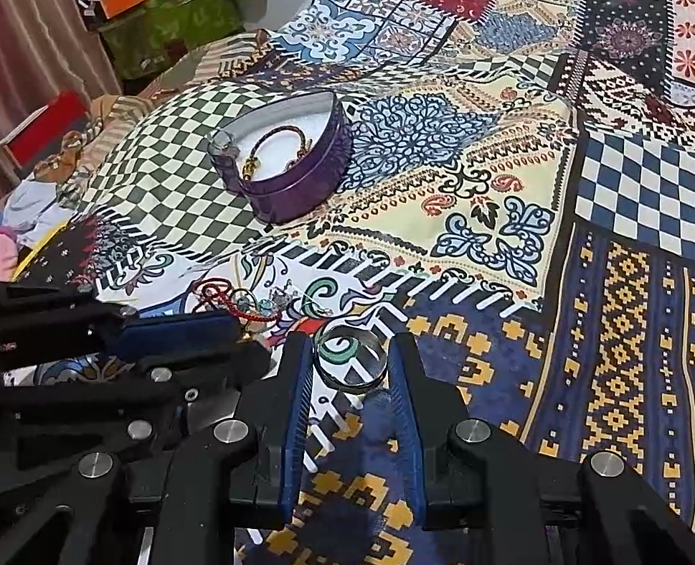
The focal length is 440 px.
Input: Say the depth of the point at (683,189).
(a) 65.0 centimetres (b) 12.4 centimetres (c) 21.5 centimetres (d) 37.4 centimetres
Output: c
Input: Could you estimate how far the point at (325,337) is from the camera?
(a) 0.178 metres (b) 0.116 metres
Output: a
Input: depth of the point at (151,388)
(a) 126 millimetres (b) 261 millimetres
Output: a
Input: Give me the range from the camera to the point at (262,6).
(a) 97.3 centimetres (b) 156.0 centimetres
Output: b
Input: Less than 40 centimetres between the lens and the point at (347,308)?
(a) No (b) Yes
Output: b
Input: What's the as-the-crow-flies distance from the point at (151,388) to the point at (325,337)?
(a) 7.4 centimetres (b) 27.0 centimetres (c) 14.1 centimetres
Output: a
